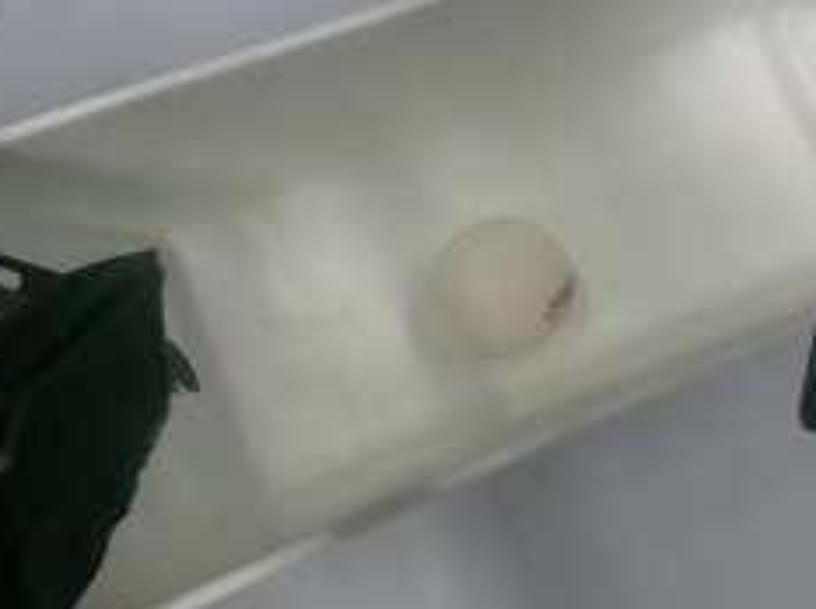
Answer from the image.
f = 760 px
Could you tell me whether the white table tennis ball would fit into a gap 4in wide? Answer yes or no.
Yes
